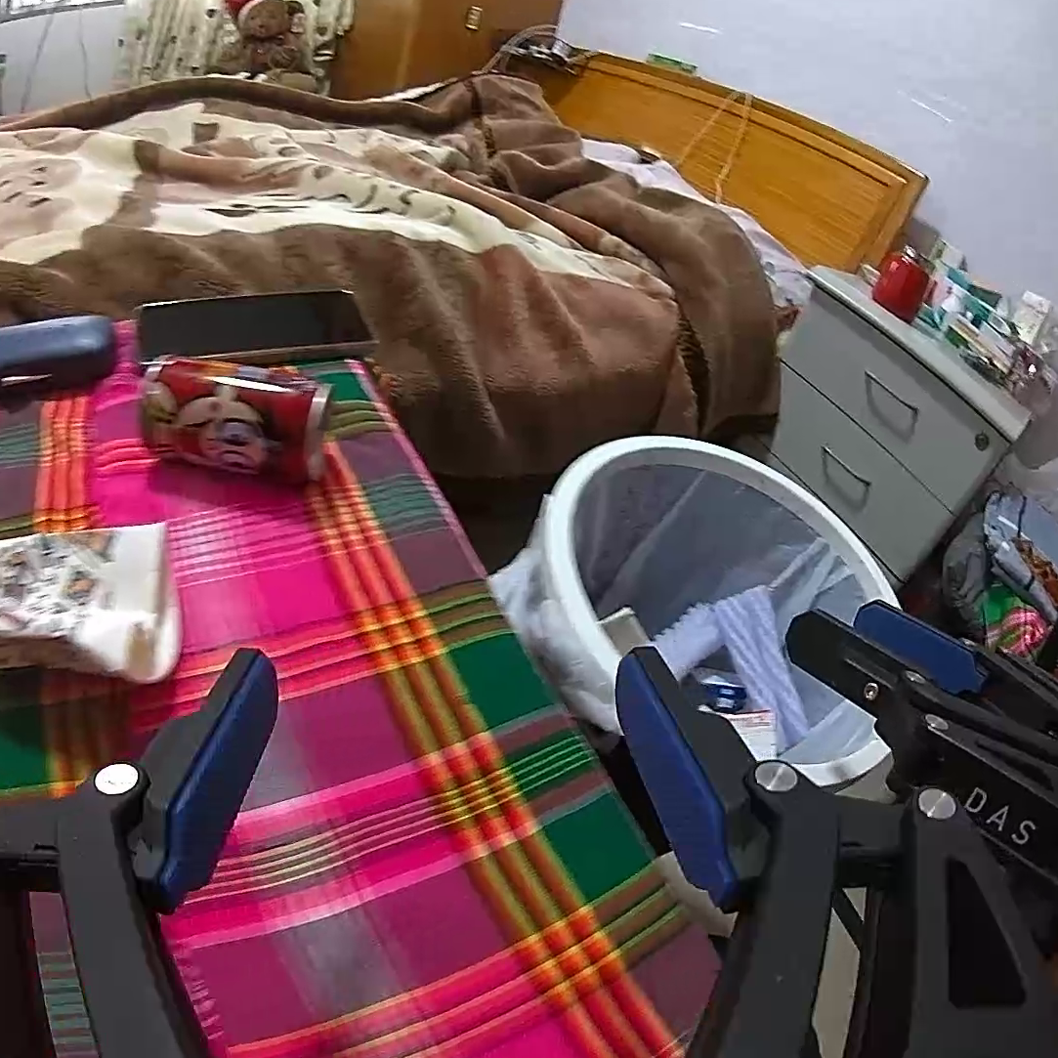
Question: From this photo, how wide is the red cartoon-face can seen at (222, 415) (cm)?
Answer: 4.8

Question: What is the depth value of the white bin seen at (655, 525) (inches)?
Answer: 15.9

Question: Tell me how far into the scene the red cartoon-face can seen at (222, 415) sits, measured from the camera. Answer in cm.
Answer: 24.9

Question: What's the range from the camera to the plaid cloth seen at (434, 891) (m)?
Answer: 0.163

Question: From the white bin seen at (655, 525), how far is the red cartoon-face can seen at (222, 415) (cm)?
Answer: 29.4

